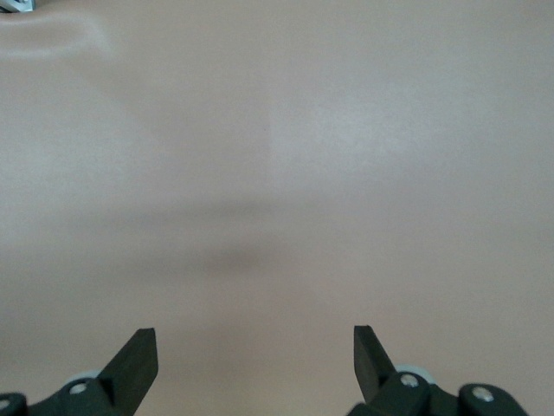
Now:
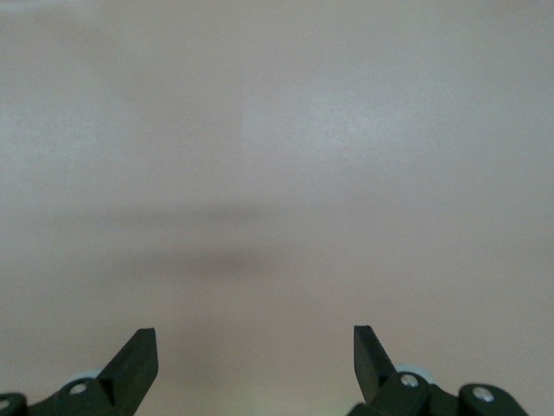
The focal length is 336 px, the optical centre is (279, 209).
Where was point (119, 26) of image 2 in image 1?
[143, 63]
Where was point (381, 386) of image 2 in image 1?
on the gripper
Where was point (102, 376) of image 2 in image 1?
on the gripper
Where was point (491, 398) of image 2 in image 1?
on the gripper
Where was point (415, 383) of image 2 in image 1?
on the gripper
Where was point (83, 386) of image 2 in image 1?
on the gripper
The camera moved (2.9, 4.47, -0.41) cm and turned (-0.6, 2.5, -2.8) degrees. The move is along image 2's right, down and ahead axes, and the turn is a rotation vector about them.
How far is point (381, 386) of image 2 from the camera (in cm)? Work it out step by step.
Same point in image 1: it moves with the camera, so can't triangulate
Depth by eye ≈ 11.6 cm
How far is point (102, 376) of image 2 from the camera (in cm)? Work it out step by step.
Same point in image 1: it moves with the camera, so can't triangulate
Depth by eye ≈ 11.5 cm
